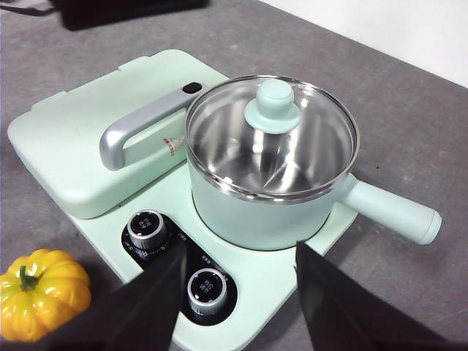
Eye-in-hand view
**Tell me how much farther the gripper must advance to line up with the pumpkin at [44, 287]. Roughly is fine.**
0.13 m

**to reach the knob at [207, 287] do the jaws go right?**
No

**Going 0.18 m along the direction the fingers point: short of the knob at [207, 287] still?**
No

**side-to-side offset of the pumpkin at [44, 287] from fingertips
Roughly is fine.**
0.17 m left

